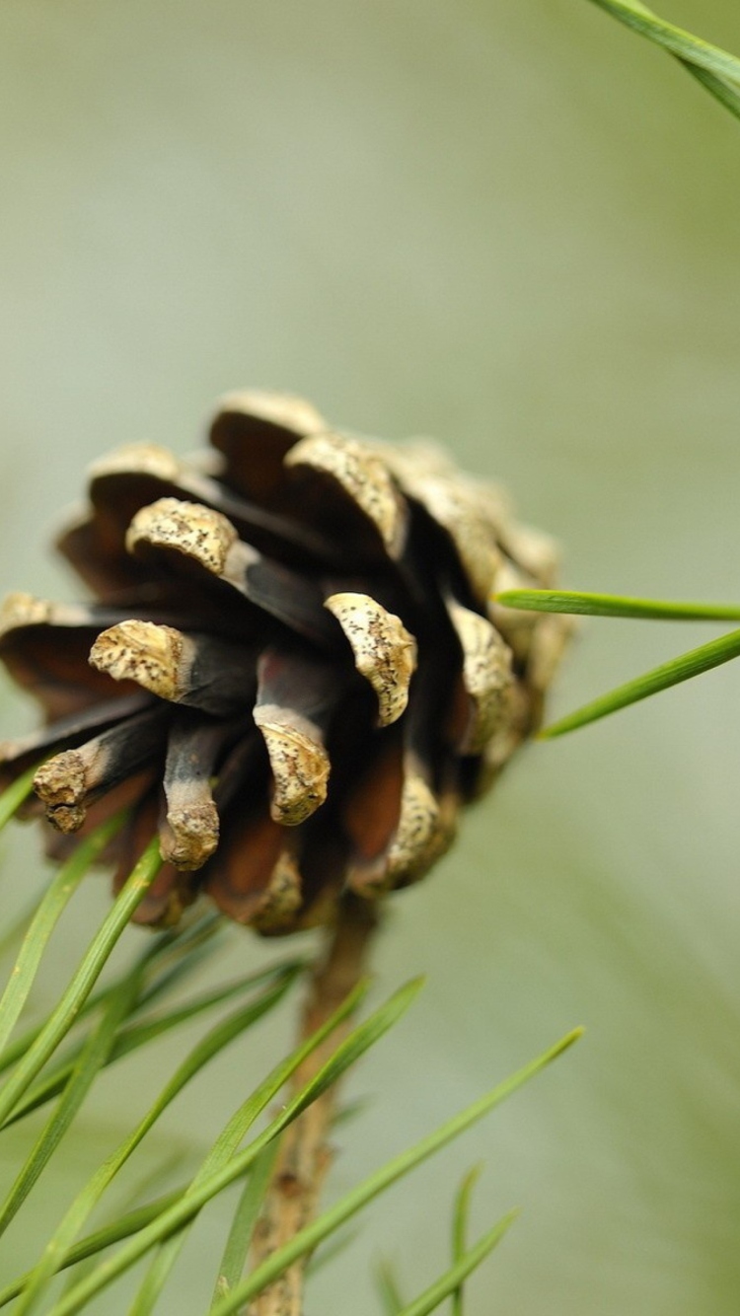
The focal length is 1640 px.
[request] Find the depth of the cream-tipped scale at 378,649. Give it in cm.
[reply] I'd say 10.9 centimetres.
